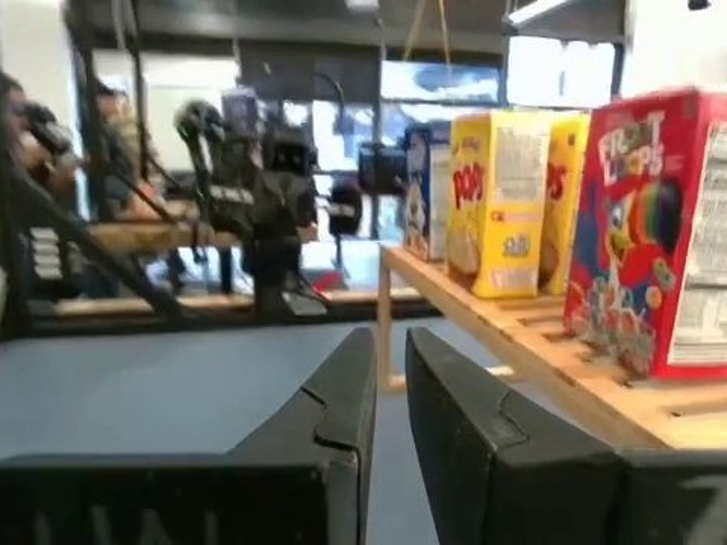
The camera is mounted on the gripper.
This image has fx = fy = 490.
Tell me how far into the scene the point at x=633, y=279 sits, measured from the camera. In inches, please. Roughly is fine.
about 9 inches

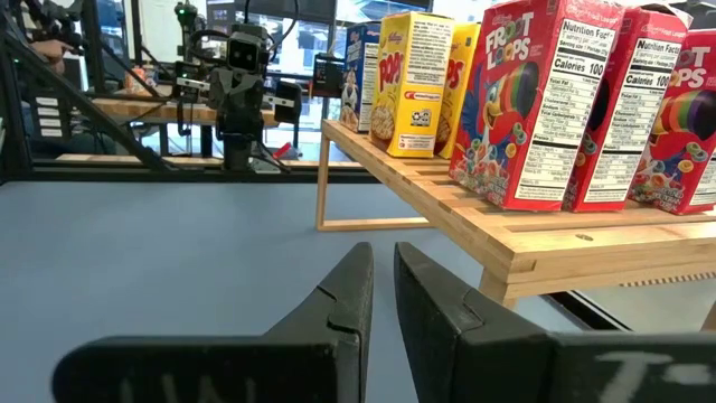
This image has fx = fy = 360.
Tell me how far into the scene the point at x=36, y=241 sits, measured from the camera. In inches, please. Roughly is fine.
about 18 inches

